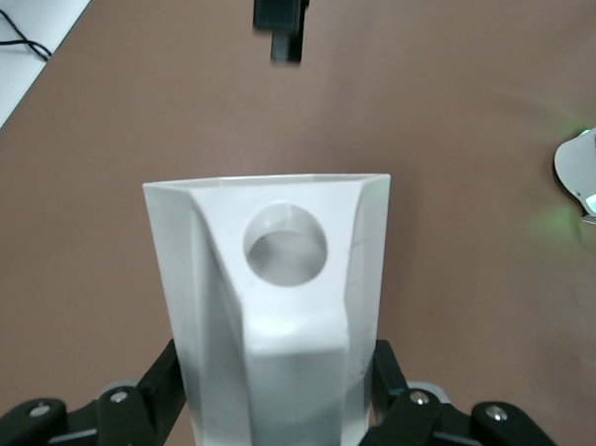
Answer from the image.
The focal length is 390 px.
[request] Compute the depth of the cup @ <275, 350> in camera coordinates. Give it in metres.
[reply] 0.105
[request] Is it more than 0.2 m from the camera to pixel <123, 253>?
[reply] Yes.
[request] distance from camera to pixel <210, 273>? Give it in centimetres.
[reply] 11.3
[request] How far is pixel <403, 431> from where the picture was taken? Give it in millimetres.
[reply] 95
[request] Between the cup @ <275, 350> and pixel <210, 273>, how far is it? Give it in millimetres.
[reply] 29
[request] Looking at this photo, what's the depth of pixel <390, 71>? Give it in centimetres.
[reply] 74.7
